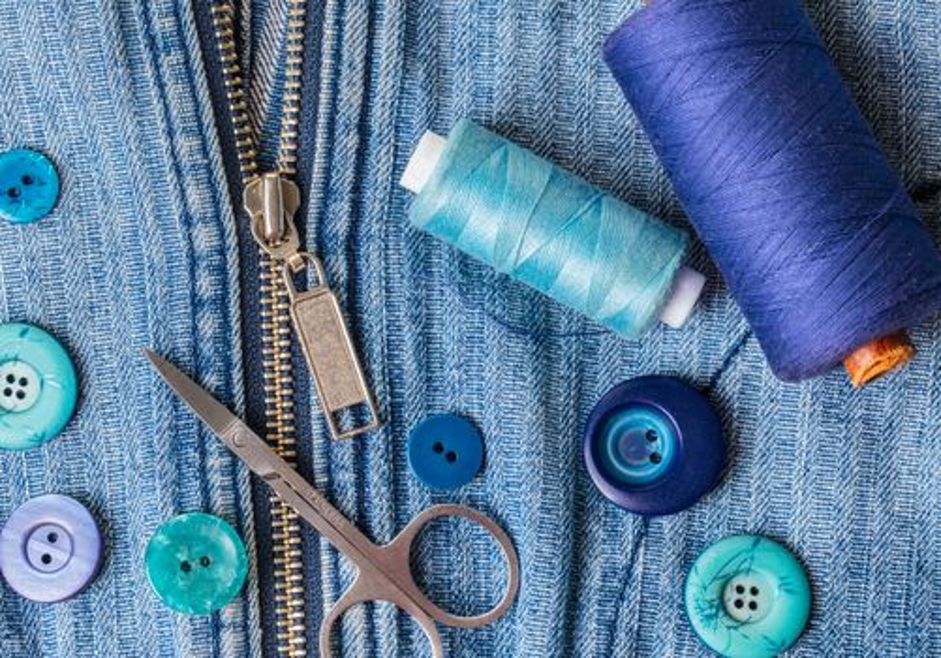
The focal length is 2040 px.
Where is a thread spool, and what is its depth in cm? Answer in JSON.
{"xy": [549, 230], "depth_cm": 38.4}
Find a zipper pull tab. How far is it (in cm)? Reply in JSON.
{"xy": [310, 305], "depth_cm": 39.5}
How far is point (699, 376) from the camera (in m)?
0.400
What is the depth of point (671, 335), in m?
0.400
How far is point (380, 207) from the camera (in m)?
0.397
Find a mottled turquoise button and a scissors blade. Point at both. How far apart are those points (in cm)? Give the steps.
Mottled turquoise button: pixel (196, 563), depth ~ 39.4 cm
Scissors blade: pixel (269, 465), depth ~ 39.5 cm
Difference in the image plane ~ 2.3 cm
Depth difference = 39.5 - 39.4 = 0.1 cm
Straight-line distance = sqrt(difference in the image plane**2 + depth difference**2) = sqrt(2.3**2 + 0.1**2) = 2.3 cm
